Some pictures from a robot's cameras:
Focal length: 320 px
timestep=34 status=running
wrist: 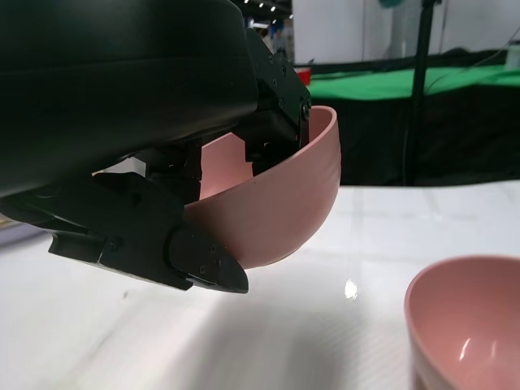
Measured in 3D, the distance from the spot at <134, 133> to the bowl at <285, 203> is 7.3 cm.
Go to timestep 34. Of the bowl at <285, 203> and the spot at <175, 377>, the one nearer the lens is the bowl at <285, 203>.
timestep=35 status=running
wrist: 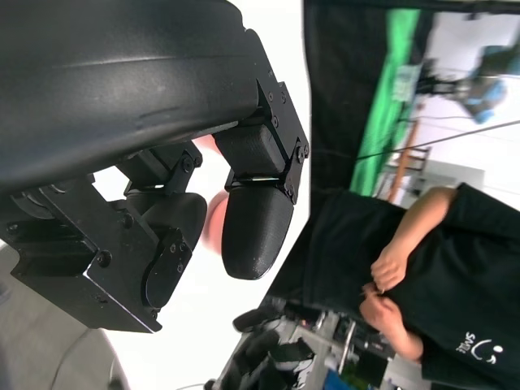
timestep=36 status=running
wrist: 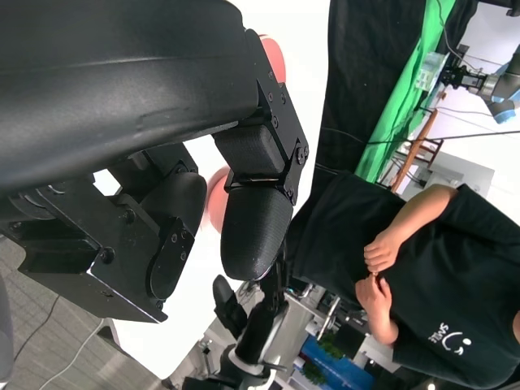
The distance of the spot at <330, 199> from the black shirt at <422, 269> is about 32.2 cm.
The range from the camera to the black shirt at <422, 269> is 82.9 cm.
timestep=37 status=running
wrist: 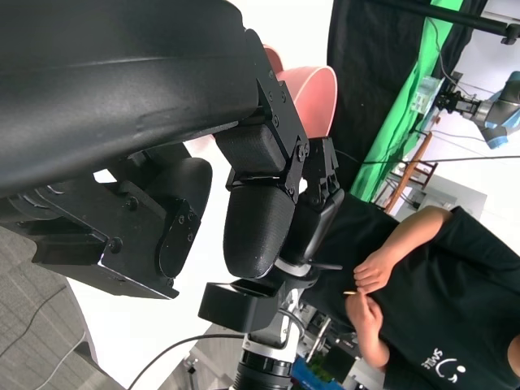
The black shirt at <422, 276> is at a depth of 82.2 cm.
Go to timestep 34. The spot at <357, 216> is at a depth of 38.7 cm.
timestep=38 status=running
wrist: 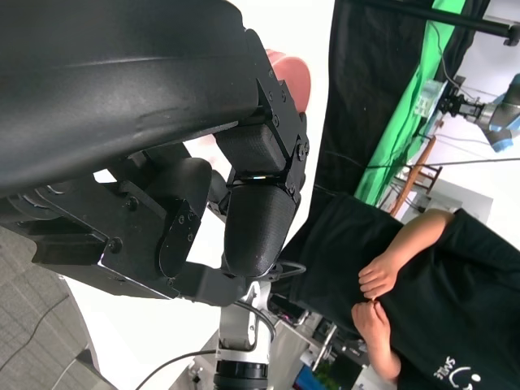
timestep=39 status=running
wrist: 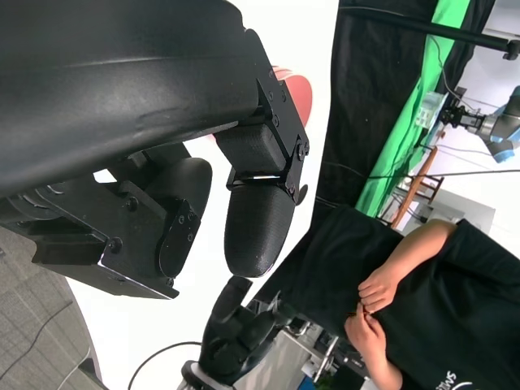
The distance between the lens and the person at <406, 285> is 83.1 cm.
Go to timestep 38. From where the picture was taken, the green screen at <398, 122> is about 93.1 cm away.
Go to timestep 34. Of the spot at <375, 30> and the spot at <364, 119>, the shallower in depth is the spot at <364, 119>.
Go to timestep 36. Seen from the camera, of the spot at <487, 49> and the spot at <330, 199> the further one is the spot at <487, 49>.
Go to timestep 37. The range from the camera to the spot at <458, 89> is 120.2 cm.
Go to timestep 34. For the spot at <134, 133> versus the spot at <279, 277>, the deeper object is the spot at <279, 277>.
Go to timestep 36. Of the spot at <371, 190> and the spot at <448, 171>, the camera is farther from the spot at <448, 171>.
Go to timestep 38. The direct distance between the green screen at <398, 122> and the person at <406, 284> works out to 45.6 cm.
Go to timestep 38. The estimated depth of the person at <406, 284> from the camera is 82.9 cm.
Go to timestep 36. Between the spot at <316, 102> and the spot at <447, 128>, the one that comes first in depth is the spot at <316, 102>.
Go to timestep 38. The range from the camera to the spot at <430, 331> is 78.7 cm.
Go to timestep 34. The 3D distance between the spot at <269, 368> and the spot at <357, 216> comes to 22.9 cm.
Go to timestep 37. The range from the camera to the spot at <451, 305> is 77.9 cm.
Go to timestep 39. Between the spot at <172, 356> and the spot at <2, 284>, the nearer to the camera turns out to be the spot at <172, 356>.
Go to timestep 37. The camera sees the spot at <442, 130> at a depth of 177.3 cm.
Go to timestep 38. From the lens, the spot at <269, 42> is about 42.2 cm away.
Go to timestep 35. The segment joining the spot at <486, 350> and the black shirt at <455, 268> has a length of 19.8 cm.
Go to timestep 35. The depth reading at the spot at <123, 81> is 5.8 cm.
